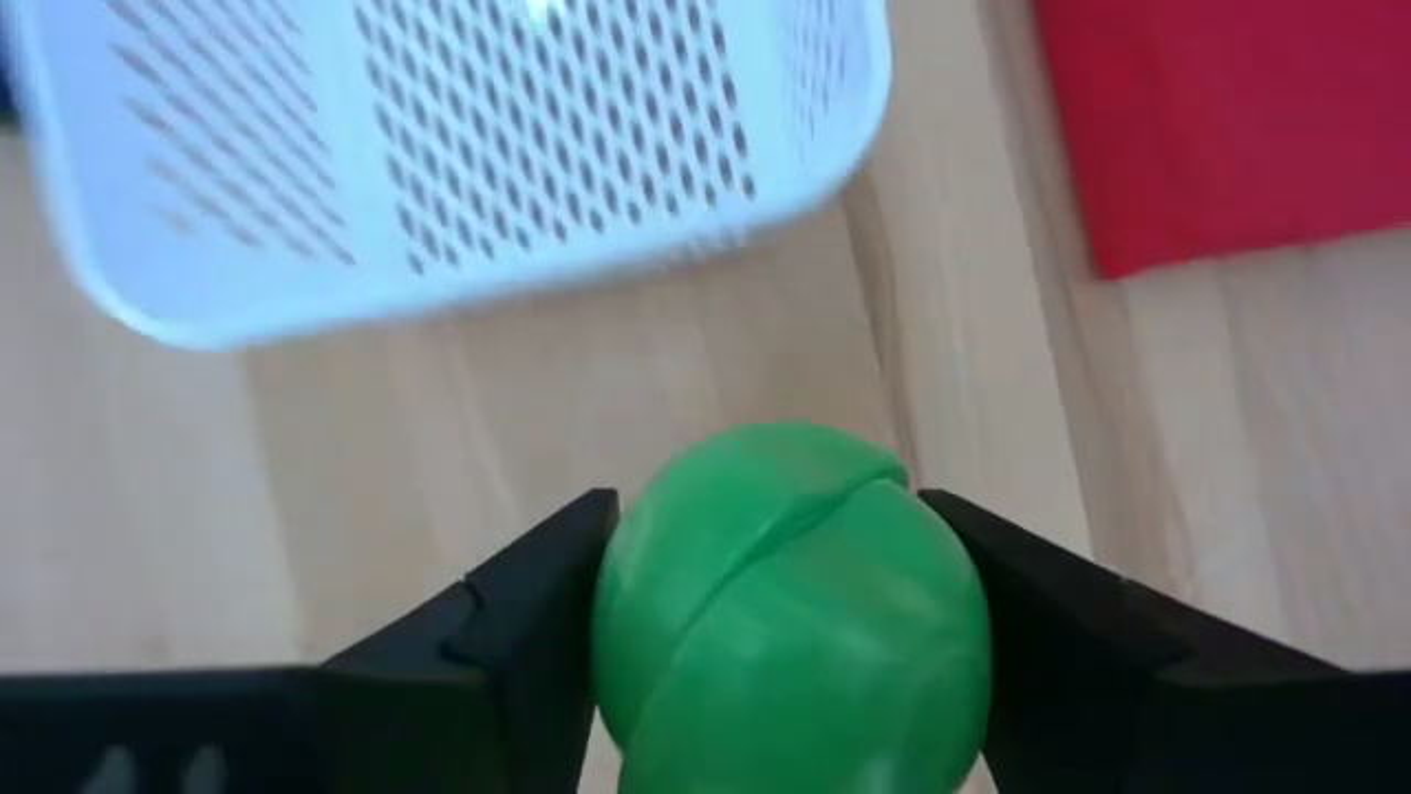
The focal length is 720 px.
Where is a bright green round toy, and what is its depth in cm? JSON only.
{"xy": [790, 620], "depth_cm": 6.6}
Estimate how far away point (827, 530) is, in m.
0.07
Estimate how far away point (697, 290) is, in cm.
20.2
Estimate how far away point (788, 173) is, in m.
0.19
